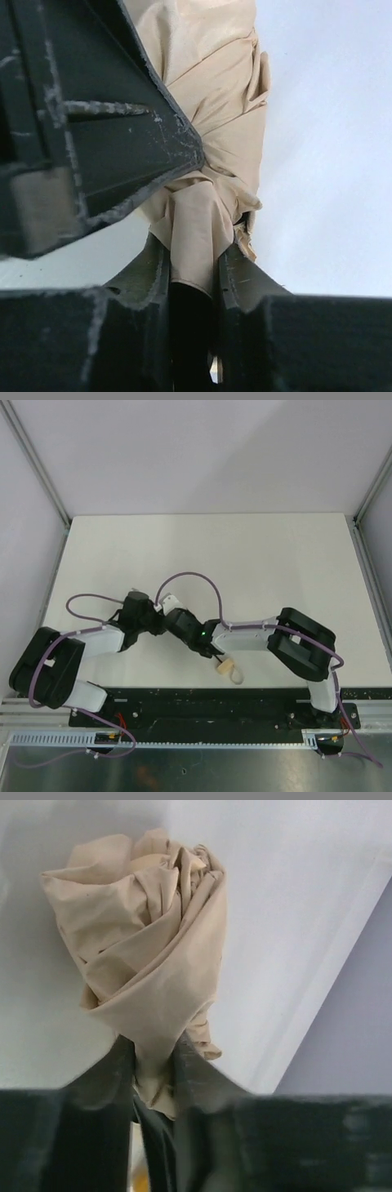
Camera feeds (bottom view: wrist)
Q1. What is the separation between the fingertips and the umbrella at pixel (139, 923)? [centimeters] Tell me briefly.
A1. The straight-line distance between the gripper tips and the umbrella at pixel (139, 923) is 6.1 cm.

